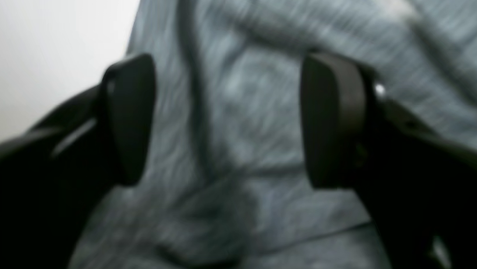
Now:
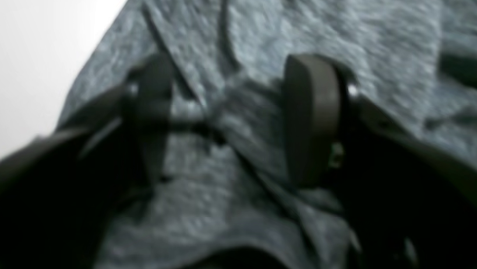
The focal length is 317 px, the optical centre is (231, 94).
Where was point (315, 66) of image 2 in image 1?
on the gripper
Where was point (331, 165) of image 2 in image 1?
on the gripper
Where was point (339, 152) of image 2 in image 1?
on the gripper
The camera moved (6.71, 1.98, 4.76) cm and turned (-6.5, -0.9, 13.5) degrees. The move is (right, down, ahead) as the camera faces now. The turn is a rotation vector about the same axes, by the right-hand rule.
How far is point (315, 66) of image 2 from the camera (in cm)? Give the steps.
Same point in image 1: it moves with the camera, so can't triangulate
Estimated depth ≈ 9.4 cm
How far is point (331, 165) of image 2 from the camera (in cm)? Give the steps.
Same point in image 1: it moves with the camera, so can't triangulate
Estimated depth ≈ 9.1 cm
